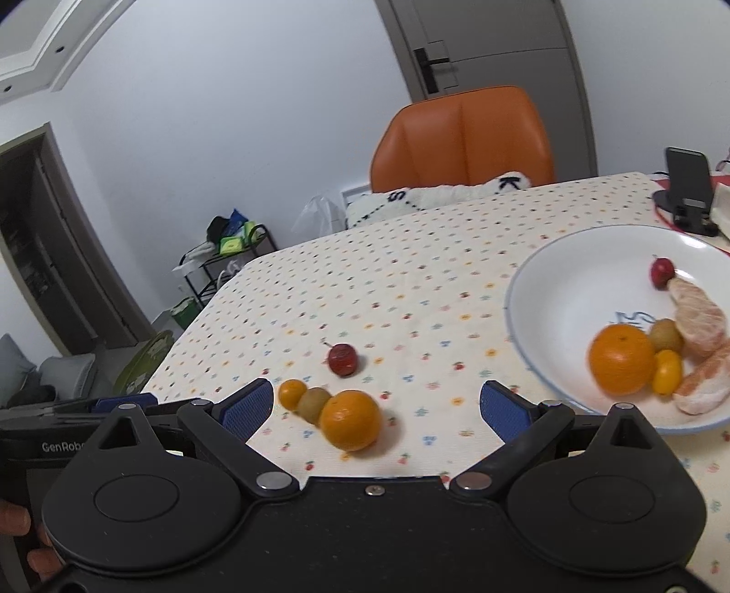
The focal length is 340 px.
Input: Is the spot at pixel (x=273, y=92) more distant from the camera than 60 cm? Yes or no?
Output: Yes
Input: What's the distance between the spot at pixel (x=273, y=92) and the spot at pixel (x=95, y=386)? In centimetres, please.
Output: Approximately 165.8 cm
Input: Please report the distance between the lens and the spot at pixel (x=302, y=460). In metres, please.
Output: Approximately 0.206 m
